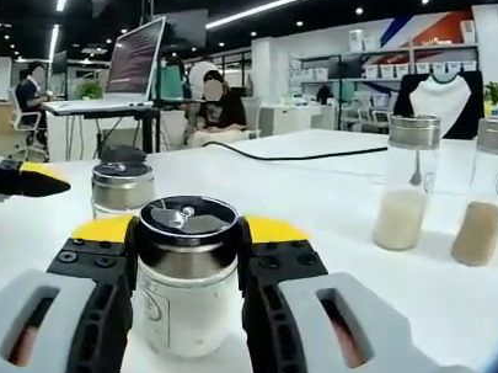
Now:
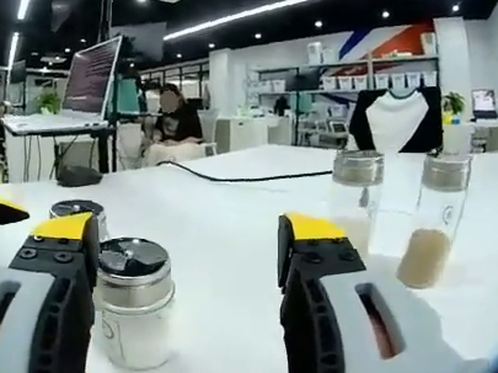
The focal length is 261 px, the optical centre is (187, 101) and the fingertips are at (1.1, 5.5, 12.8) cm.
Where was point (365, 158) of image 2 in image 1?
[422, 119]
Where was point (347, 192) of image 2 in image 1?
[403, 160]
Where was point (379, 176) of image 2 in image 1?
[435, 140]
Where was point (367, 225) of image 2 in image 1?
[423, 198]
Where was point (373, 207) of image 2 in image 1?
[429, 178]
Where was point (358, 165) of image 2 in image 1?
[415, 126]
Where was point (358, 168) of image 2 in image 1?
[415, 128]
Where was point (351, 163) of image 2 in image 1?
[408, 123]
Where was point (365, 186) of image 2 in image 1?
[419, 156]
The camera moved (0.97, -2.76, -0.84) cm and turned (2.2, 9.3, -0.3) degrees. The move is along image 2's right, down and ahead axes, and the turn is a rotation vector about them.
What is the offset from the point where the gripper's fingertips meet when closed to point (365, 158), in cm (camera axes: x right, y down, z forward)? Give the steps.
In image 1: (422, 119)
Lens distortion: too large to triangulate
Depth ≈ 18.6 cm
Right of the camera ≈ 15.6 cm
Down from the camera ≈ 5.0 cm
From the fingertips = (right, down, depth) - fingertips = (15.6, 5.0, 18.6) - (1.1, 5.5, 12.8) = (14.5, -0.5, 5.8) cm
Between the fingers? no
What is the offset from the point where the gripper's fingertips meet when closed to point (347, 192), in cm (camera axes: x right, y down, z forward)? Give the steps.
In image 1: (403, 160)
Lens distortion: too large to triangulate
Depth ≈ 19.2 cm
Right of the camera ≈ 14.4 cm
Down from the camera ≈ 8.2 cm
From the fingertips = (right, down, depth) - fingertips = (14.4, 8.2, 19.2) - (1.1, 5.5, 12.8) = (13.3, 2.7, 6.4) cm
Between the fingers? no
